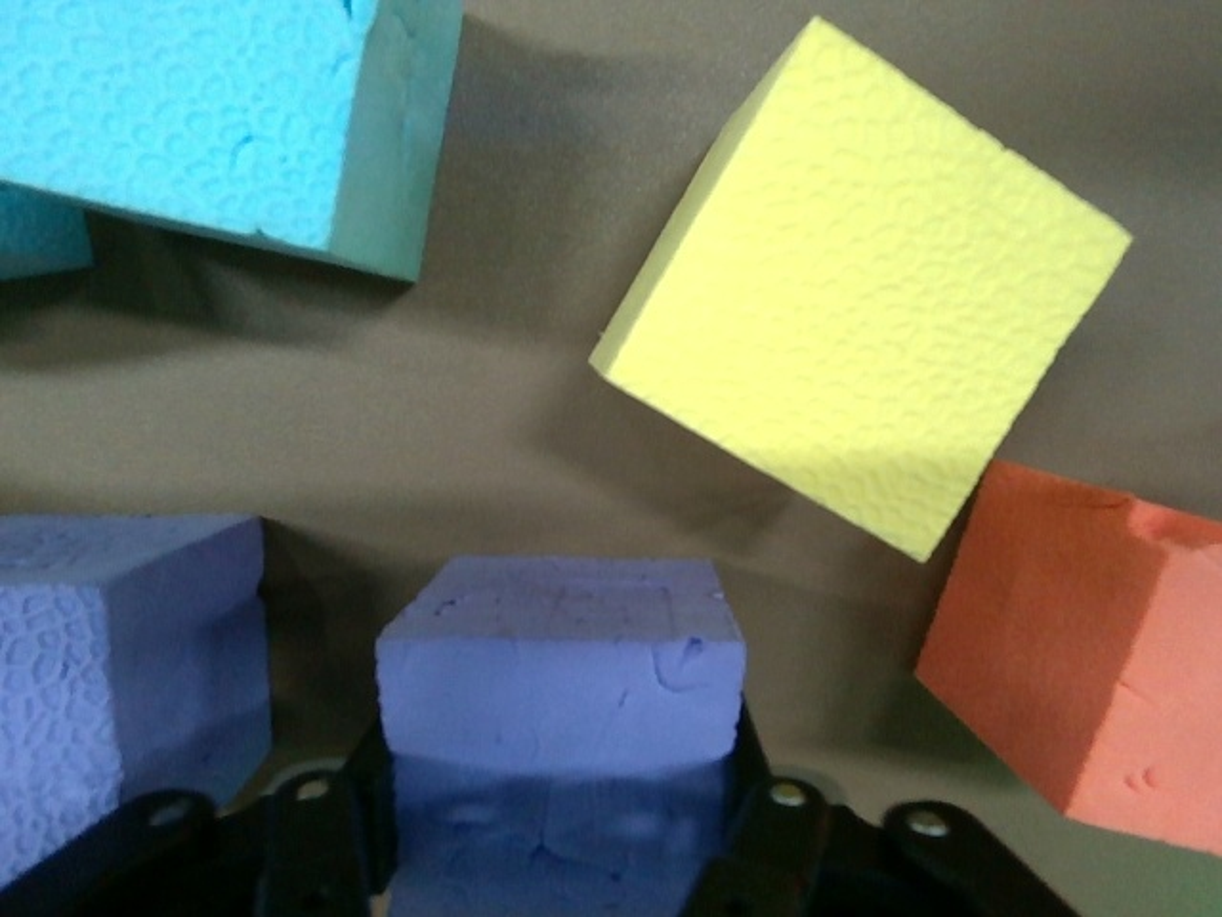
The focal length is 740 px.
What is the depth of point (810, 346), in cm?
11.0
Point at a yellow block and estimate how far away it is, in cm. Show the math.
Position in the image: (863, 285)
Edge pixels: (749, 462), (968, 123)
Apparent size = √((968 − 749)² + (462 − 123)²) = 404 px
Actual size ≈ 5.8 cm
Depth = focal length × actual size / apparent size = 740 × 5.8 / 404 = 10.6 cm
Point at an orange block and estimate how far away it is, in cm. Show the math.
Position in the image: (1075, 640)
Edge pixels: (1057, 806), (1138, 502)
Apparent size = √((1138 − 1057)² + (806 − 502)²) = 315 px
Actual size ≈ 5.8 cm
Depth = focal length × actual size / apparent size = 740 × 5.8 / 315 = 13.6 cm
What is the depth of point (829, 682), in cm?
18.8
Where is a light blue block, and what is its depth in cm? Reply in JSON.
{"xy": [44, 237], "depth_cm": 14.6}
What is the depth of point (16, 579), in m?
0.115
